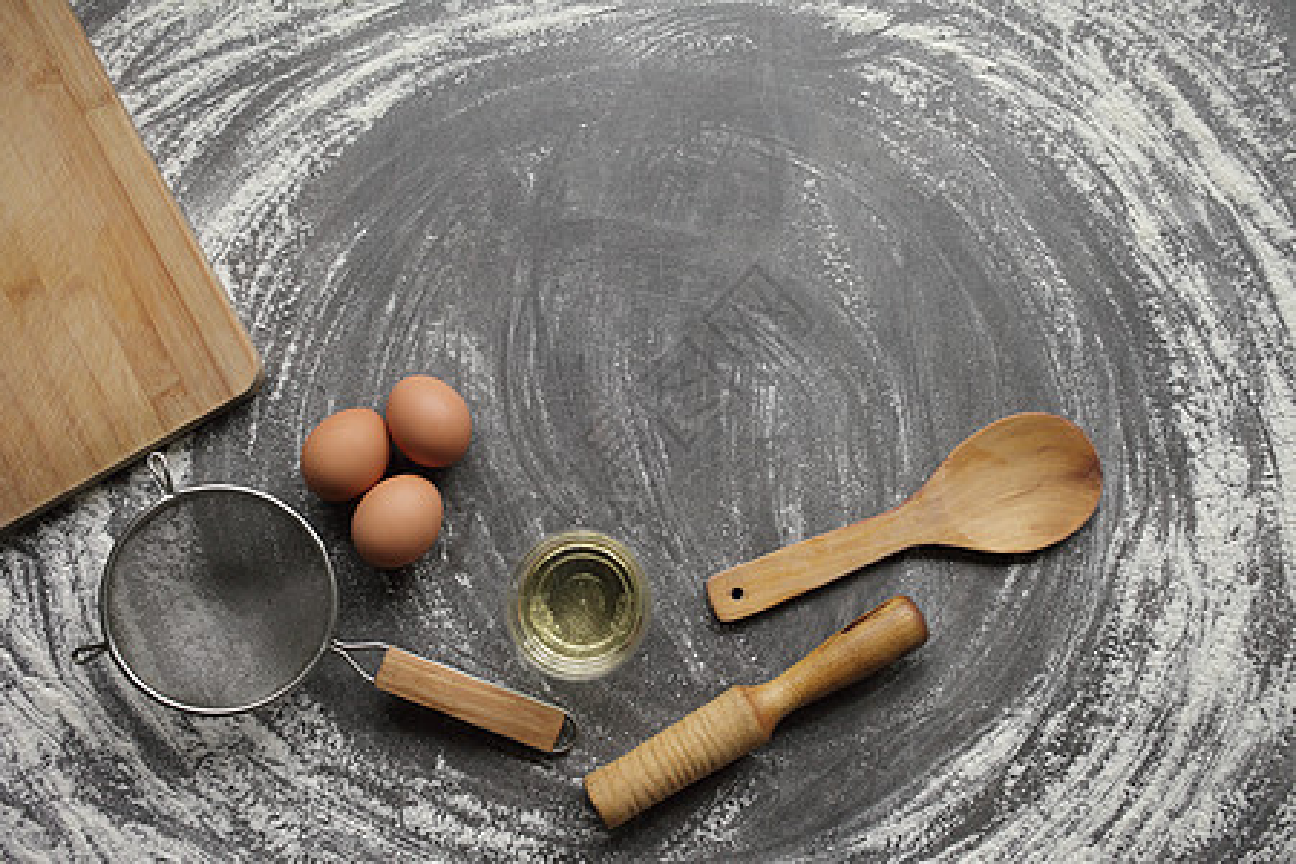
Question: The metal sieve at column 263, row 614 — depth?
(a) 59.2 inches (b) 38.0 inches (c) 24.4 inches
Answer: (b)

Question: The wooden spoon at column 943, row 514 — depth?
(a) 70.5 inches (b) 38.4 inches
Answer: (b)

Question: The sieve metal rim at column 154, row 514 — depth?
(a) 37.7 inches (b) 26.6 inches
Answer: (a)

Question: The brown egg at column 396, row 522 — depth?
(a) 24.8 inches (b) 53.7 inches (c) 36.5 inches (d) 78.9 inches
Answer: (c)

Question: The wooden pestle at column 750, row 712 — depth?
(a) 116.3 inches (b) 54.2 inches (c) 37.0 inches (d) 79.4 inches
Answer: (c)

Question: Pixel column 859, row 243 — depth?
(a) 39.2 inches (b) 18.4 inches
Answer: (a)

